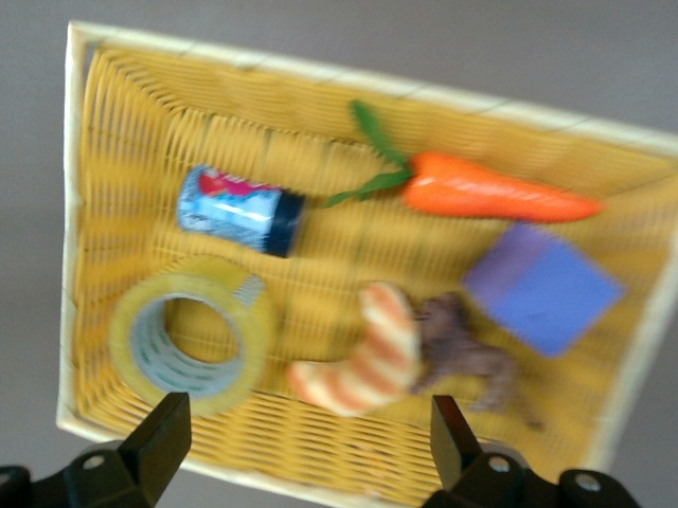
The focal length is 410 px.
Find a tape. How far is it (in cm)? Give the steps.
Location: (149, 362)
Edge pixels: (113, 313), (266, 351)
Span in the image = sqrt((266 - 113)**2 + (351 - 313)**2) = 158 px
True span ~ 10.7 cm
Distance = focal length * true span / span in the image = 410 * 10.7 / 158 = 27.8 cm
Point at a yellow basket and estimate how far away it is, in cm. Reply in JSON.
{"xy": [159, 106], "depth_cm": 28.7}
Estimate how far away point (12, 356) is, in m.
0.358
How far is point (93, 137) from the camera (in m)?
0.257
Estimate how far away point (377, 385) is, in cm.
30.6
